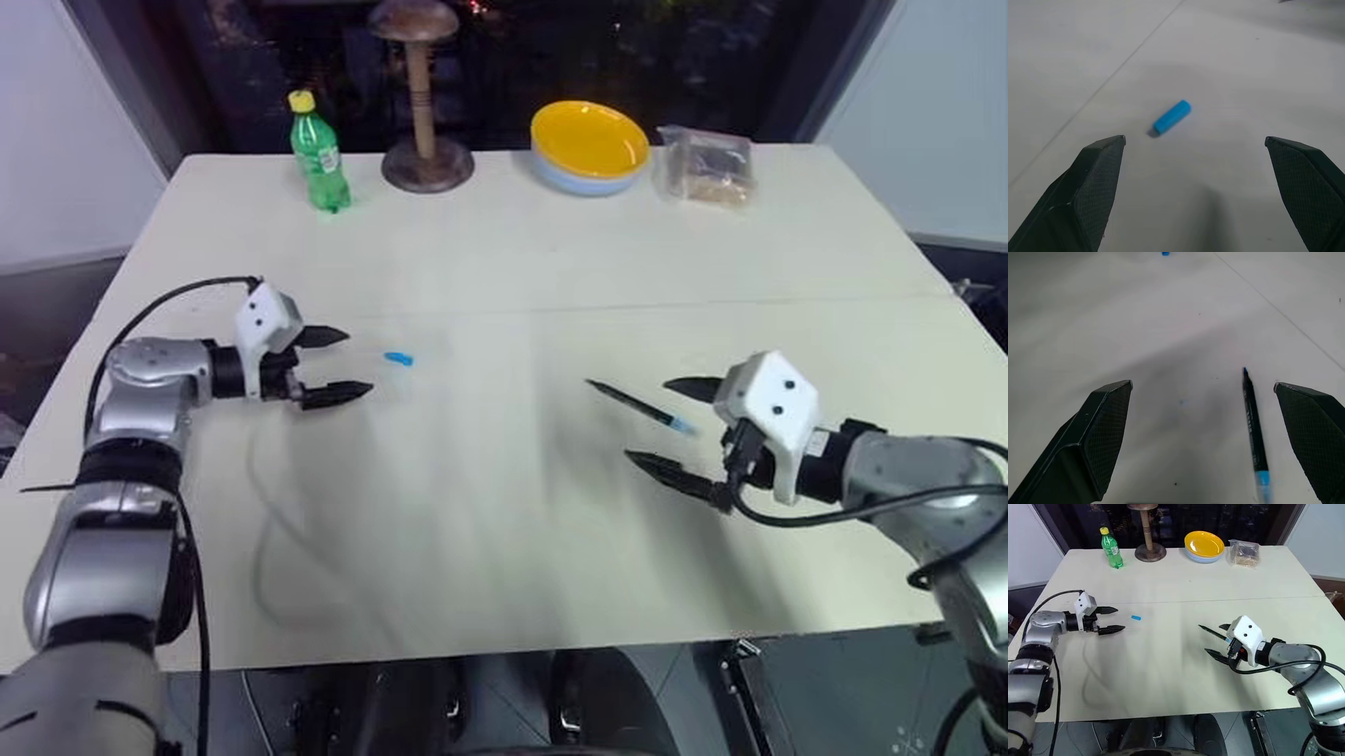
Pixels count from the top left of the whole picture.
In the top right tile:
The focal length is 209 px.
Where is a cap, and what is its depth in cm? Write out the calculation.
Location: (1172, 116)
Endpoints: (1154, 130), (1188, 104)
Size in pixels = sqrt((1188 - 1154)**2 + (130 - 104)**2) = 43 px
True size ~ 3.3 cm
Depth = focal length * true size / size in pixels = 209 * 3.3 / 43 = 16.0 cm
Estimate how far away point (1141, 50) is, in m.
0.216
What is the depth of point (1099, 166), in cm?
7.0
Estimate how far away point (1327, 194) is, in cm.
6.1
